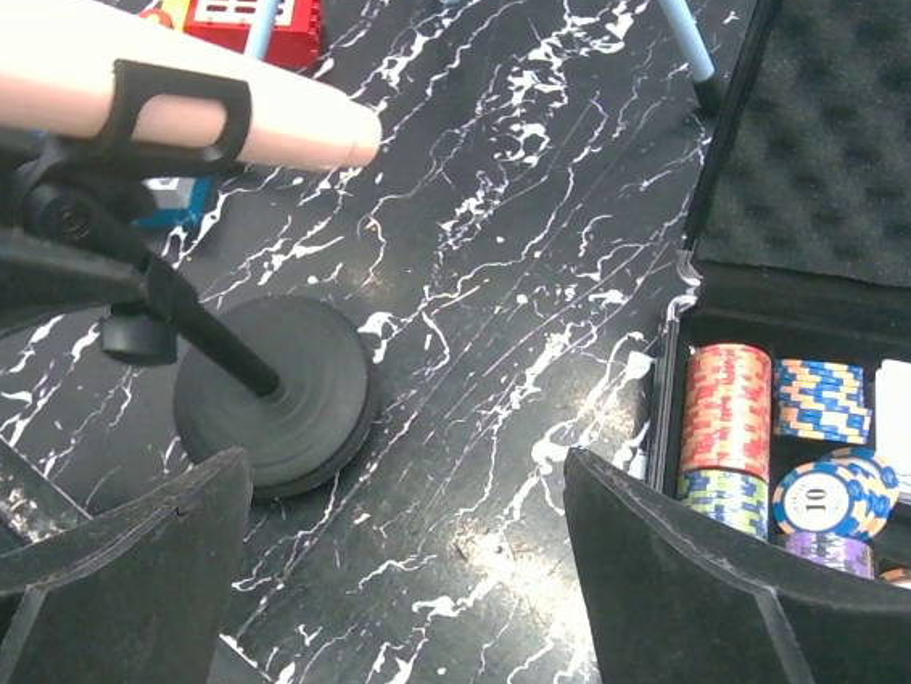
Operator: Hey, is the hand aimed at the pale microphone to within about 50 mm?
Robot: No
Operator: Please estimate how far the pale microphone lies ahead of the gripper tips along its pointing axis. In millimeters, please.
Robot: 62 mm
